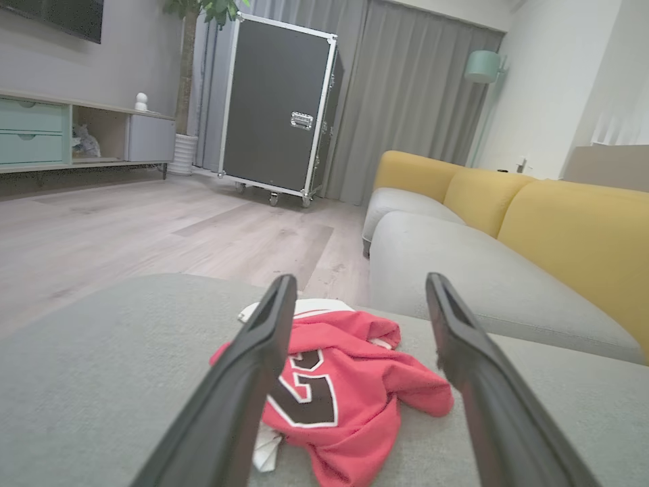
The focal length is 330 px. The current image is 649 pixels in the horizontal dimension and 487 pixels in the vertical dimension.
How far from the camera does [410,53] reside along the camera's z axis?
3.349 m

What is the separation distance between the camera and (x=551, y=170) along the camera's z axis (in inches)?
70.53

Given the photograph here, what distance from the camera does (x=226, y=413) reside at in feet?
0.205

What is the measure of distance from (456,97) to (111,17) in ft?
9.819

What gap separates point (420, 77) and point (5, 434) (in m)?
3.855

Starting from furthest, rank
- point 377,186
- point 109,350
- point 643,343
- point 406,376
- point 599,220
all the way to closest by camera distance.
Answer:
point 377,186
point 599,220
point 643,343
point 109,350
point 406,376

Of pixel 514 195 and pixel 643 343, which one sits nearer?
pixel 643 343

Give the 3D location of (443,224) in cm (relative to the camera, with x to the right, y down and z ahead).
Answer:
(51.2, -8.0, 137.8)

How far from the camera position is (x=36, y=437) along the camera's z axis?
21.3 cm

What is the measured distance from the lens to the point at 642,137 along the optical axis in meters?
1.487

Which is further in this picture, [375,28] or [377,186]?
[375,28]

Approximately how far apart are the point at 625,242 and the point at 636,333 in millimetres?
260

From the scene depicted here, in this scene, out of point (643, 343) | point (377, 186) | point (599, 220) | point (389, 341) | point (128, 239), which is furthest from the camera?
point (377, 186)

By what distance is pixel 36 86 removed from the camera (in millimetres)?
1992

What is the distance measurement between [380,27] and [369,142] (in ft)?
3.652

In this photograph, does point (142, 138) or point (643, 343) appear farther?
point (142, 138)

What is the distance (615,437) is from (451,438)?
6.88 inches

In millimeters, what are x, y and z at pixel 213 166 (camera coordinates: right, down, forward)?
(-1181, -827, 3751)

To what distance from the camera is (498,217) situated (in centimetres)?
165.5

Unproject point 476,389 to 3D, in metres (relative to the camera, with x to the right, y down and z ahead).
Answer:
(0.033, 0.031, 0.067)

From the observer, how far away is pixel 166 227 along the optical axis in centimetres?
174.9

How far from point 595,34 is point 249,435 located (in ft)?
8.134

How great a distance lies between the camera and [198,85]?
3558 mm
